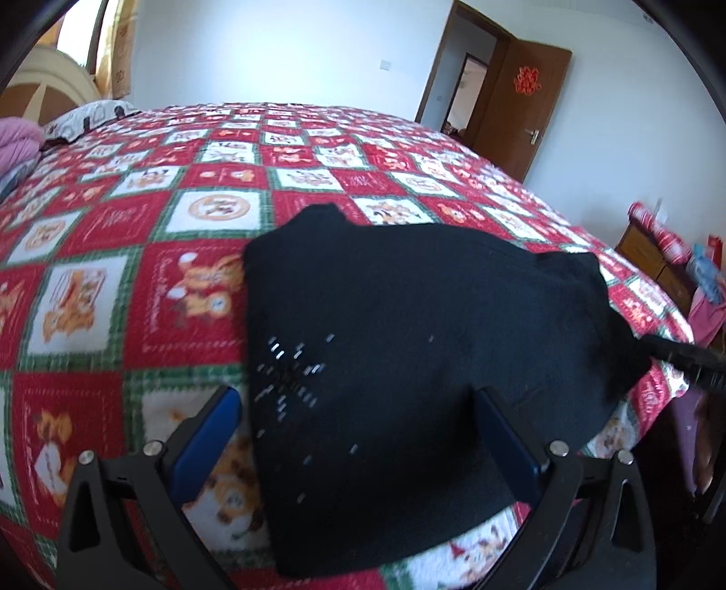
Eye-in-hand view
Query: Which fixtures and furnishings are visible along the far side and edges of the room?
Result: Door, window, curtain, wall switch, wooden cabinet
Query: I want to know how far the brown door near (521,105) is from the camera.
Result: About 175.1 centimeters.
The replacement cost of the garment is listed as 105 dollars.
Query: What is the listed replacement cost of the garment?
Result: The listed replacement cost is 105 dollars.
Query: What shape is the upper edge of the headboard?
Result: A rounded arch
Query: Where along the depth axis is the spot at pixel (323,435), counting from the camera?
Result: About 9.2 centimeters.
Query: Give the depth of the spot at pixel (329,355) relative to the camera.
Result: About 10.9 centimeters.
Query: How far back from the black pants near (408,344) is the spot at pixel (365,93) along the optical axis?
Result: About 173.4 centimeters.
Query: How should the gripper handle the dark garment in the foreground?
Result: It should pinch a loose edge of the fabric gently and lift it slowly to avoid dragging the cover beneath.
